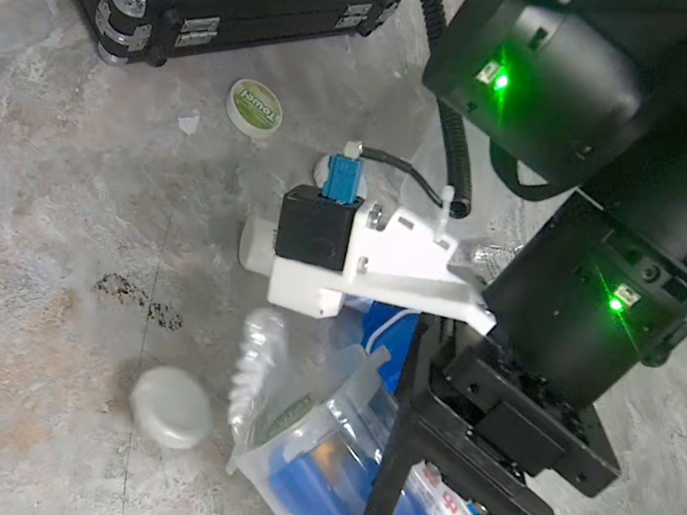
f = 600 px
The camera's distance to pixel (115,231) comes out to 35.5 cm.
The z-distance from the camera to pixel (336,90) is 52.5 cm.
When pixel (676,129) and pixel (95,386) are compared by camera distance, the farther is pixel (95,386).
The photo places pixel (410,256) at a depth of 23.8 cm.
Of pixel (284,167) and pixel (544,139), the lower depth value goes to pixel (544,139).
